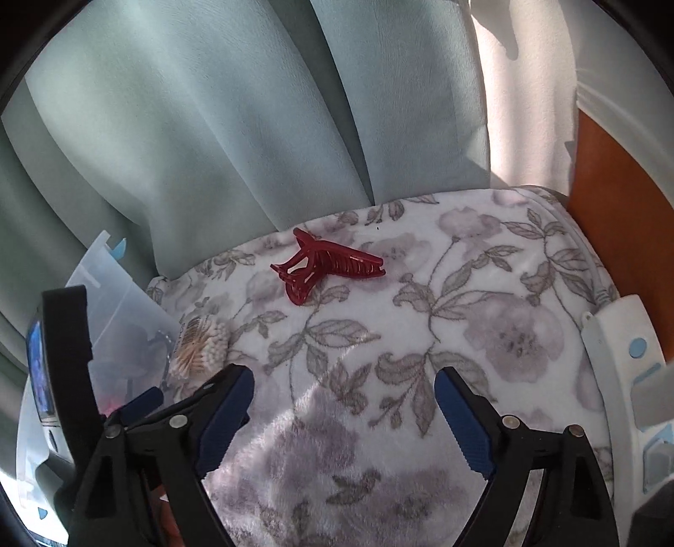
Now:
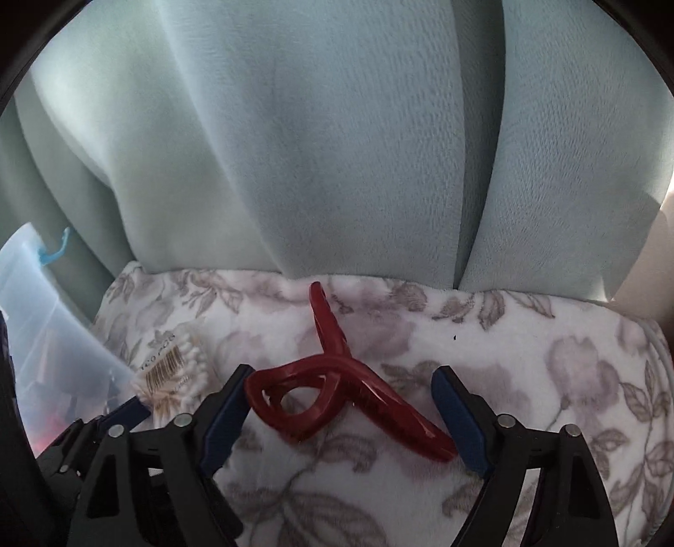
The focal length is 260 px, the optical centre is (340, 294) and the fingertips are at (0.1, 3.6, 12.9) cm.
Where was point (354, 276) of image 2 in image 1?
[317, 218]
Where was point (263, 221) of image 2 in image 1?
[264, 198]
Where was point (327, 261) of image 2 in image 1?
[301, 213]
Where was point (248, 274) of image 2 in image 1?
[256, 240]
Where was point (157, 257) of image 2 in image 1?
[187, 256]
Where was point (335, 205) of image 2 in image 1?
[295, 176]
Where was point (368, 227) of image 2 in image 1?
[314, 185]
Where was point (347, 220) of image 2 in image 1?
[304, 184]
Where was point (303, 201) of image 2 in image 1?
[280, 178]
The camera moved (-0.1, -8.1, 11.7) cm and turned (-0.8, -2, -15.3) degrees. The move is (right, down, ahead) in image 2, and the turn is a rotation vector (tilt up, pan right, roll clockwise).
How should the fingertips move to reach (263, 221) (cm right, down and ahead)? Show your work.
Same point in image 1: (264, 198)
Lens distortion: too large to triangulate
Depth by eye ≈ 13.0 cm
Right of the camera ≈ -4.1 cm
Down from the camera ≈ -3.9 cm
Offset = (right, down, depth) - fingertips = (-4.1, -3.9, 13.0) - (0.1, 3.6, 12.9) = (-4.2, -7.5, 0.1) cm
If I closed now, would that point be between the fingertips? no
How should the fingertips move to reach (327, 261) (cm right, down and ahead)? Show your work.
Same point in image 1: (301, 213)
Lens distortion: too large to triangulate
Depth by eye ≈ 15.4 cm
Right of the camera = (x - centre x) · depth / focal length = (327 - 340) · 15.4 / 260 = -0.8 cm
Down from the camera = (y - centre y) · depth / focal length = (261 - 294) · 15.4 / 260 = -2.0 cm
Offset = (right, down, depth) - fingertips = (-0.8, -2.0, 15.4) - (0.1, 3.6, 12.9) = (-0.9, -5.6, 2.5) cm
If I closed now, would that point be between the fingertips? no
